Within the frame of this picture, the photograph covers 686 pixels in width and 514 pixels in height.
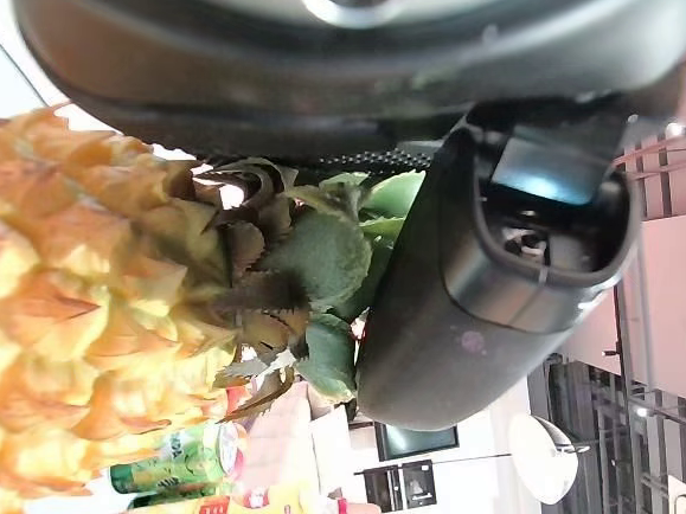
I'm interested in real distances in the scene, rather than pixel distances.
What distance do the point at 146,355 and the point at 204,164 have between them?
1.74 inches

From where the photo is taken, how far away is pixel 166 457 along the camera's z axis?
31.4 centimetres

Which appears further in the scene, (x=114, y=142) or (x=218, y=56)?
(x=114, y=142)

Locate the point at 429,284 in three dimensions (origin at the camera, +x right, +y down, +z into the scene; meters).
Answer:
(0.015, 0.005, 0.060)

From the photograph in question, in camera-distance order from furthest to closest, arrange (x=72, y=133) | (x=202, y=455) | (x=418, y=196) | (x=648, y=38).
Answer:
(x=202, y=455), (x=72, y=133), (x=418, y=196), (x=648, y=38)

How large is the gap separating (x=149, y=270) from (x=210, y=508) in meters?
0.27

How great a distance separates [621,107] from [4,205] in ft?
0.33

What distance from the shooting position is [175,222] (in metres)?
0.08

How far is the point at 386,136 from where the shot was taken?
59mm

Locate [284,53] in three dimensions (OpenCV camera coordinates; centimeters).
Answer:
(-0.7, -2.5, 4.6)

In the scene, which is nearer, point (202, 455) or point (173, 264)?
point (173, 264)

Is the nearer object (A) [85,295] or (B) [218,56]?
(B) [218,56]

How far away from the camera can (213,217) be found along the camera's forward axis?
8.1 centimetres

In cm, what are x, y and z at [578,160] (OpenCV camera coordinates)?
(3.3, -1.3, 5.1)

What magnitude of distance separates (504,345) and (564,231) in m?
0.02

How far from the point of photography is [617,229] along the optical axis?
0.177 ft

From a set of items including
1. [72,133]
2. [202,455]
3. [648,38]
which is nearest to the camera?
[648,38]

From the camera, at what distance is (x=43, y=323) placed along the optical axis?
67mm

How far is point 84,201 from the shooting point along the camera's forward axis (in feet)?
0.24

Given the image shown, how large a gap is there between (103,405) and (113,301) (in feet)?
0.07

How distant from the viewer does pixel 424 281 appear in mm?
61

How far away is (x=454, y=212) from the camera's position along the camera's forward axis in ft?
0.18

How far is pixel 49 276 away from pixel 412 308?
0.07m
